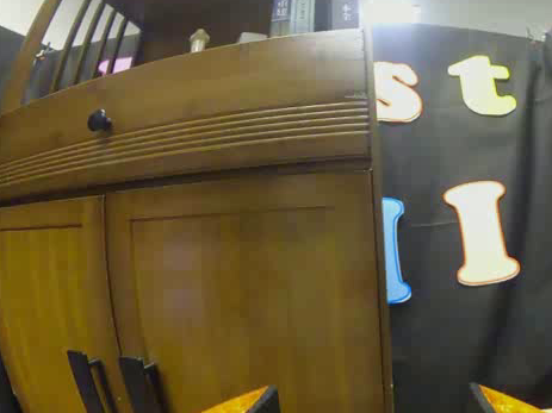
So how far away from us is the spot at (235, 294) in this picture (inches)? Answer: Close to 13in.
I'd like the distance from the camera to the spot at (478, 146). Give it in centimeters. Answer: 95cm.
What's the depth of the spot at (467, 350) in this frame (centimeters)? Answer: It's 83cm away.
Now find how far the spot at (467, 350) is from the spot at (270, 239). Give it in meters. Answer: My estimate is 0.80m.
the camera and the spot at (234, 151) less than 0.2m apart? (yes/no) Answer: no
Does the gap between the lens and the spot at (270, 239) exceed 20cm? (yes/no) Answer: yes
